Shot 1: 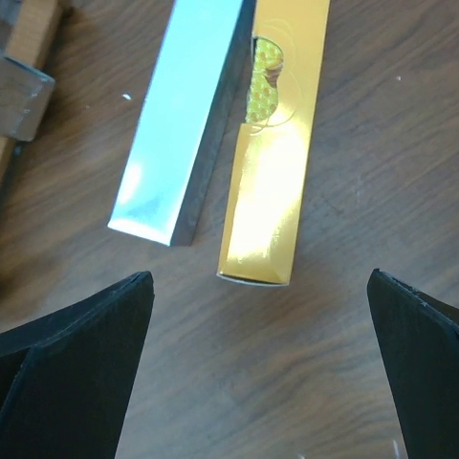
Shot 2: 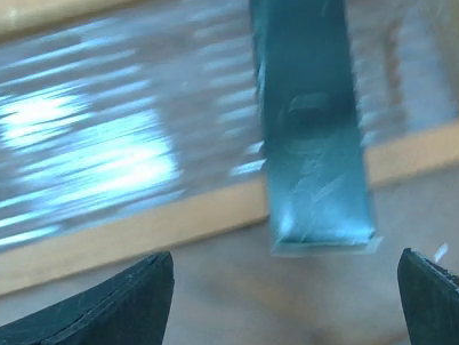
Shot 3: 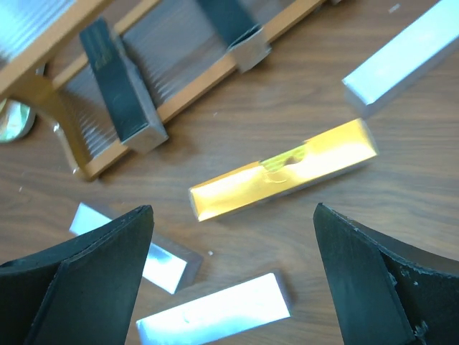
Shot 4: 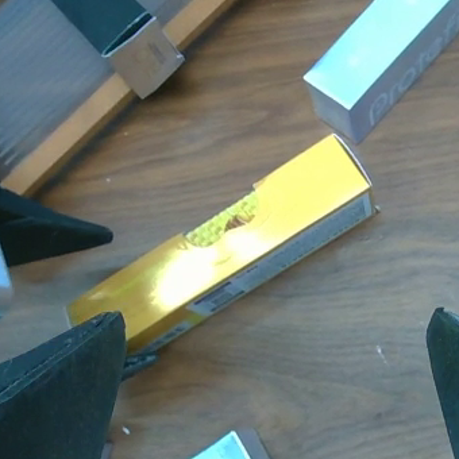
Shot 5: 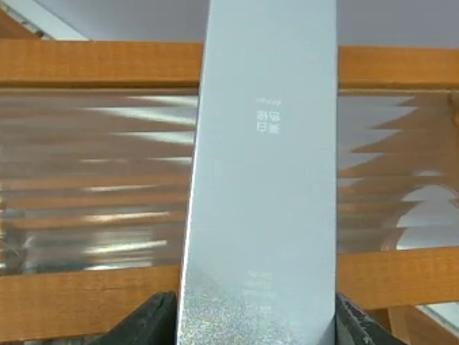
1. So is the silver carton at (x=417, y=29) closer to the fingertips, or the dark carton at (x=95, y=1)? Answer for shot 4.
the silver carton
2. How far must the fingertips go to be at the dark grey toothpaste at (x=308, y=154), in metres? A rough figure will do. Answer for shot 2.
0.05 meters
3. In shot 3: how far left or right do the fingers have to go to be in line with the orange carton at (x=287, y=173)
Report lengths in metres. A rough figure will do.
0.05 meters right
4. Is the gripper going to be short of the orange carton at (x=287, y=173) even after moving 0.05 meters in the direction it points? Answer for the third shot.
yep
